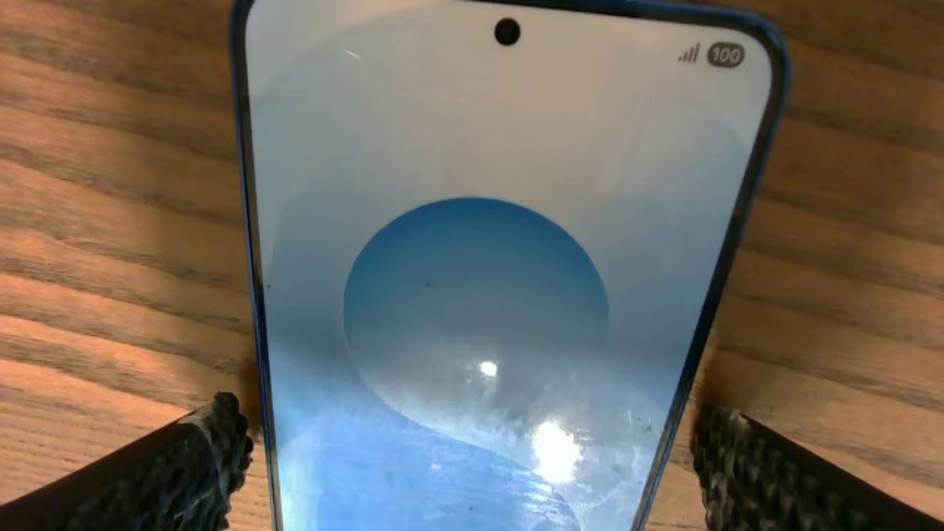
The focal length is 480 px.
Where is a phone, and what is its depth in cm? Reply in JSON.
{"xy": [506, 148], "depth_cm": 6.8}
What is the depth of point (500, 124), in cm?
6.6
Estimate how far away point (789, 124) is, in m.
0.072
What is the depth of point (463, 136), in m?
0.067
